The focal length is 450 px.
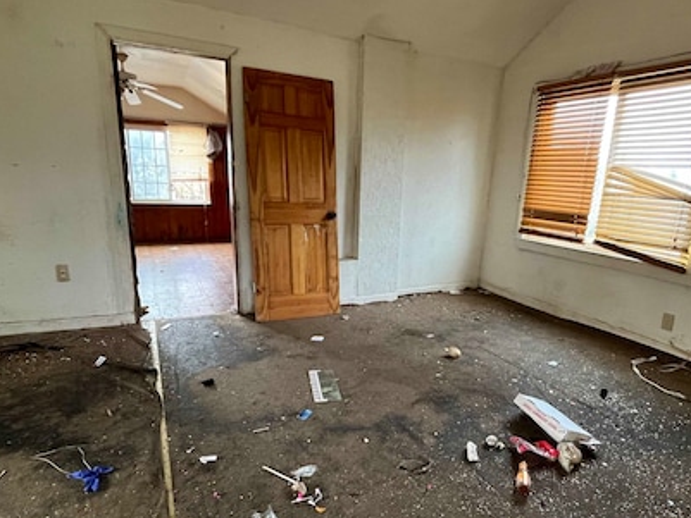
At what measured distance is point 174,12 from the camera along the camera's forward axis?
11.7 feet

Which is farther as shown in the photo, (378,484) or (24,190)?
(24,190)

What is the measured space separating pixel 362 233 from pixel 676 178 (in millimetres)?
2569

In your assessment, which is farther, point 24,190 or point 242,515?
point 24,190

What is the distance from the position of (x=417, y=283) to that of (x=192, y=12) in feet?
10.1

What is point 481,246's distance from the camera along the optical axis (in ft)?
16.6

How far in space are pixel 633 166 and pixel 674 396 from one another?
6.17 feet

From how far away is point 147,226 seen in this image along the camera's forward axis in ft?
25.9

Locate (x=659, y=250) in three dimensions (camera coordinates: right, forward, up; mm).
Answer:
(2459, 3304, 58)

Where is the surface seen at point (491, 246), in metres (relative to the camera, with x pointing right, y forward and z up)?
(1.67, 4.92, 0.12)

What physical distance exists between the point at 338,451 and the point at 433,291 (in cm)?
306

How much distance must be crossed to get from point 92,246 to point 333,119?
221 centimetres

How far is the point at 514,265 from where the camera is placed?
4.59 m

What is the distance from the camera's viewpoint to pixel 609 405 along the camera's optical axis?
2.47 metres

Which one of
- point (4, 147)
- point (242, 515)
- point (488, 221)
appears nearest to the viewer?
point (242, 515)

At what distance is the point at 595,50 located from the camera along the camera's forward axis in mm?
3754

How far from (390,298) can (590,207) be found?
2045 mm

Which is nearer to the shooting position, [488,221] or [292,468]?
[292,468]

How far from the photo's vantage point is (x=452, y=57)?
14.8ft

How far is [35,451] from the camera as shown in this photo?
2.09 meters

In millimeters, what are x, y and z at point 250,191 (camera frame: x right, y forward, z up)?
(-756, 3822, 531)

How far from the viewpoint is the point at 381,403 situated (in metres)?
2.50

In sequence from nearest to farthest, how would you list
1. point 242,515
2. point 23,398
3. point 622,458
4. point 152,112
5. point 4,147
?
point 242,515 < point 622,458 < point 23,398 < point 4,147 < point 152,112
